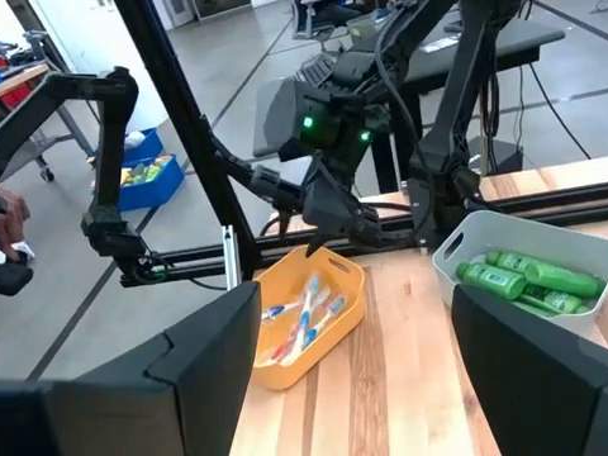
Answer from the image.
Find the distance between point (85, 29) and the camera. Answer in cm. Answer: 385.5 cm
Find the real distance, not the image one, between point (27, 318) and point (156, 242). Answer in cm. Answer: 84.7 cm
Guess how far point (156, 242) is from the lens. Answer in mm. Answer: 2765 mm
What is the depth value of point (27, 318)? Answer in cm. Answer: 246.3 cm
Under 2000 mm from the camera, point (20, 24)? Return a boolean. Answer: false
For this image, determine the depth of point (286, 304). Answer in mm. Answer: 638 mm
